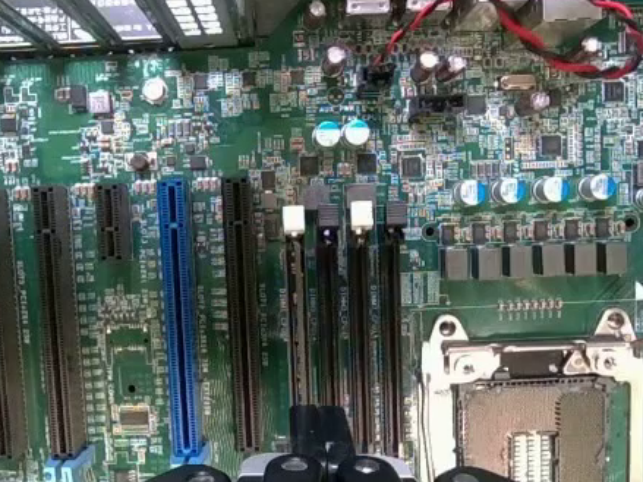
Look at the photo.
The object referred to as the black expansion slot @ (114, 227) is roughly 0.024 meters long.
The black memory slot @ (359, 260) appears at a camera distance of 0.188 meters.
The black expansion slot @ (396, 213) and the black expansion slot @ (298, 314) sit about 0.046 meters from each other.
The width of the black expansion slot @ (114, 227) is 0.011 meters.
